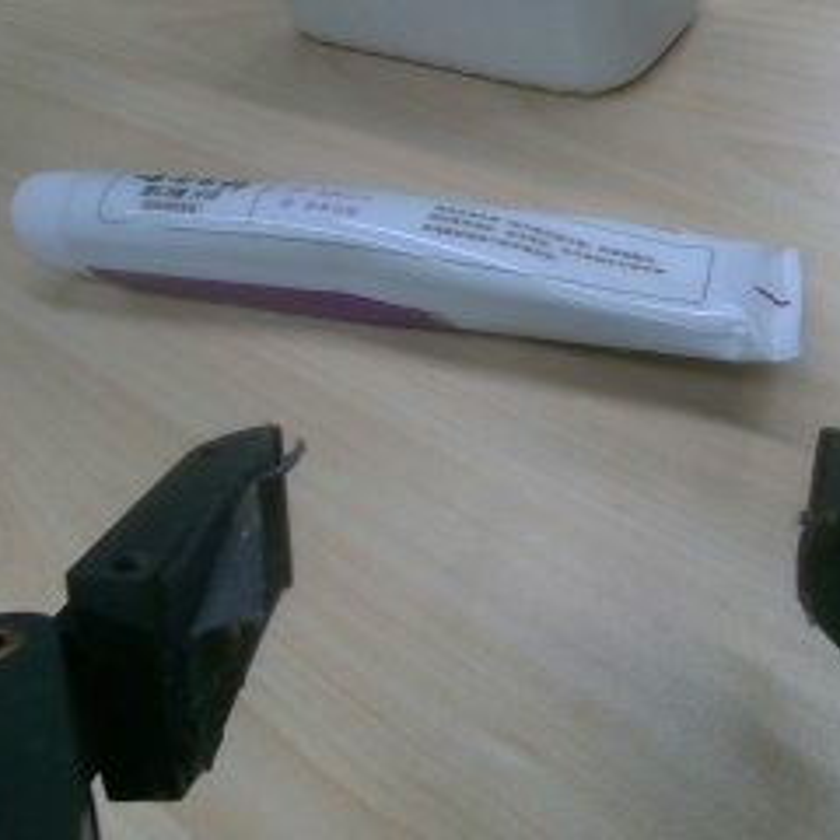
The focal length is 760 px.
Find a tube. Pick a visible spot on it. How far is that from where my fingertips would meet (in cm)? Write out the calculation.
Where the fingertips would meet: pixel (534, 464), depth ≈ 11.2 cm
Tube: pixel (411, 260), depth ≈ 16.8 cm
Forward = object depth - fingertip depth = 16.8 - 11.2 = 5.6 cm
Right of the fingertips ≈ -2.3 cm
Down from the fingertips ≈ -4.1 cm
Straight-line distance = sqrt(forward^2 + right^2 + down^2) = sqrt(5.6^2 + (-2.3)^2 + (-4.1)^2) = 7.3 cm
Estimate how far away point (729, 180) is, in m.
0.201
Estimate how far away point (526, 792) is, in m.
0.125
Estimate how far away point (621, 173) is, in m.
0.210
